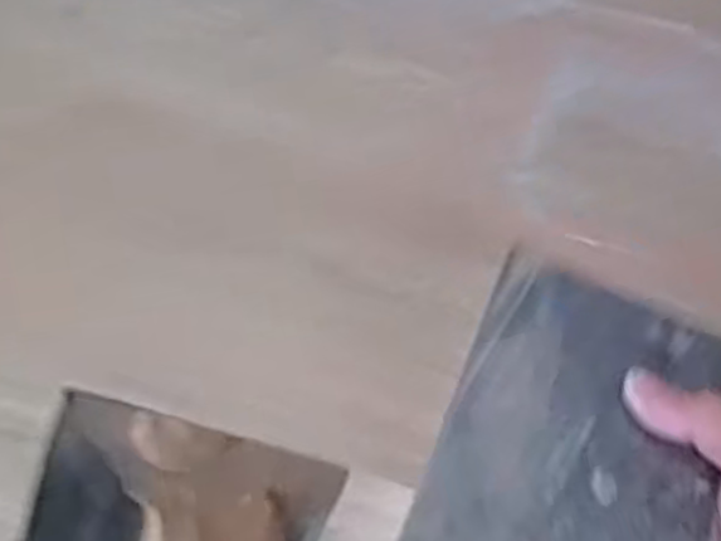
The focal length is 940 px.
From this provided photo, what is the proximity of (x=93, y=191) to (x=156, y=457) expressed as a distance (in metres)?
0.694

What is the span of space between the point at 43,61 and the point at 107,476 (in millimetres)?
755

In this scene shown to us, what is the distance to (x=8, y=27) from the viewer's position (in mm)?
943

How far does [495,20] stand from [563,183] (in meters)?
0.174

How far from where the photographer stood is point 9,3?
0.947m

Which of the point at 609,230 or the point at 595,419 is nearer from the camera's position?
the point at 595,419

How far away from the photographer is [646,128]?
81.2 cm

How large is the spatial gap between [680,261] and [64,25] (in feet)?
2.055

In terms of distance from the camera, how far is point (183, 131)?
3.128ft

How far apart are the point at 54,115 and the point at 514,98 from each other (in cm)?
43.8

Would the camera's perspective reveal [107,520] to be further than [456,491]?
No

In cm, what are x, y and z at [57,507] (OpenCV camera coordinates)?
(-7.9, 6.3, 26.3)

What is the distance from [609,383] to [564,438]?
0.029m

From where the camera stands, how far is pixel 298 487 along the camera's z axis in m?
0.352

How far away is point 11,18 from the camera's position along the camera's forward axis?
0.945 m

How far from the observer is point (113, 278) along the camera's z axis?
3.028ft

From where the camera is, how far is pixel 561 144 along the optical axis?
0.856m

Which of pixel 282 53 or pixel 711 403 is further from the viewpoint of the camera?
pixel 282 53

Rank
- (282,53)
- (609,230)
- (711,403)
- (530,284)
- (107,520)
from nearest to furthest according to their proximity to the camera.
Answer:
(107,520) < (711,403) < (530,284) < (609,230) < (282,53)

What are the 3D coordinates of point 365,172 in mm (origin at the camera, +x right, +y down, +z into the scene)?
(7, -94, 916)

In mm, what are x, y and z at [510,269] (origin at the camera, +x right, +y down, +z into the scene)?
(61, 0, 377)

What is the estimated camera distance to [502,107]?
2.864 feet

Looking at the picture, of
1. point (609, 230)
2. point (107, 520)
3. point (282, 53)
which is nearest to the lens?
point (107, 520)
